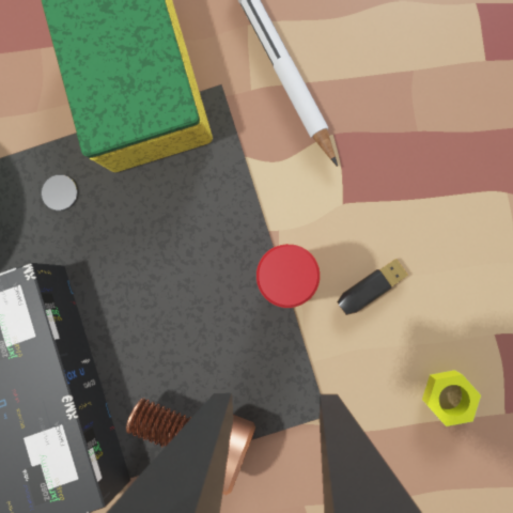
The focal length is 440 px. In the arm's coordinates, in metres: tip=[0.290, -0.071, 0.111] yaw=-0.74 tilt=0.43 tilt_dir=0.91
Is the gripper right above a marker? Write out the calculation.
Marker: pixel (289, 75)
Spot straight below the gripper: (294, 345)
Gap right in the picture ≈ -0.003 m
Gap up in the picture ≈ 0.159 m
Picture right, in the arm's axes = (cos(yaw), sin(yaw)) = (cos(-0.74), sin(-0.74)) = (0.738, -0.674)
Picture up, in the arm's axes = (-sin(yaw), cos(yaw)) = (0.674, 0.738)
Move = gap right · picture right + gap up · picture up = -0.003 · (0.738, -0.674) + 0.159 · (0.674, 0.738) = (0.105, 0.119) m
Goal = tip + move = (0.290, -0.071) + (0.105, 0.119) = (0.395, 0.048) m
Length of the move = √(0.105² + 0.119²) = 0.159 m
Lined up (within 0.02 m)? 0.159 ≥ 0.02, so no
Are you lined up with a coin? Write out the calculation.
Coin: pixel (59, 192)
Spot straight below the gripper: (294, 345)
Gap right in the picture ≈ -0.145 m
Gap up in the picture ≈ 0.092 m
Picture right, in the arm's axes = (cos(yaw), sin(yaw)) = (cos(-0.74), sin(-0.74)) = (0.738, -0.674)
Picture up, in the arm's axes = (-sin(yaw), cos(yaw)) = (0.674, 0.738)
Move = gap right · picture right + gap up · picture up = -0.145 · (0.738, -0.674) + 0.092 · (0.674, 0.738) = (-0.045, 0.166) m
Goal = tip + move = (0.290, -0.071) + (-0.045, 0.166) = (0.245, 0.095) m
Length of the move = √((-0.045)² + 0.166²) = 0.172 m
Lined up (within 0.02 m)? 0.172 ≥ 0.02, so no
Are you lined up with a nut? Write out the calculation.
Nut: pixel (464, 405)
Spot straight below the gripper: (294, 345)
Gap right in the picture ≈ 0.096 m
Gap up in the picture ≈ -0.032 m
Picture right, in the arm's axes = (cos(yaw), sin(yaw)) = (cos(-0.74), sin(-0.74)) = (0.738, -0.674)
Picture up, in the arm's axes = (-sin(yaw), cos(yaw)) = (0.674, 0.738)
Move = gap right · picture right + gap up · picture up = 0.096 · (0.738, -0.674) + (-0.032) · (0.674, 0.738) = (0.049, -0.088) m
Goal = tip + move = (0.290, -0.071) + (0.049, -0.088) = (0.339, -0.159) m
Length of the move = √(0.049² + (-0.088)²) = 0.101 m
Lined up (within 0.02 m)? 0.101 ≥ 0.02, so no
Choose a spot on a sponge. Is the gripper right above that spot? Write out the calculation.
Sponge: pixel (126, 79)
Spot straight below the gripper: (294, 345)
Gap right in the picture ≈ -0.090 m
Gap up in the picture ≈ 0.146 m
Picture right, in the arm's axes = (cos(yaw), sin(yaw)) = (cos(-0.74), sin(-0.74)) = (0.738, -0.674)
Picture up, in the arm's axes = (-sin(yaw), cos(yaw)) = (0.674, 0.738)
Move = gap right · picture right + gap up · picture up = -0.090 · (0.738, -0.674) + 0.146 · (0.674, 0.738) = (0.032, 0.168) m
Goal = tip + move = (0.290, -0.071) + (0.032, 0.168) = (0.322, 0.097) m
Length of the move = √(0.032² + 0.168²) = 0.171 m
Lined up (within 0.02 m)? 0.171 ≥ 0.02, so no
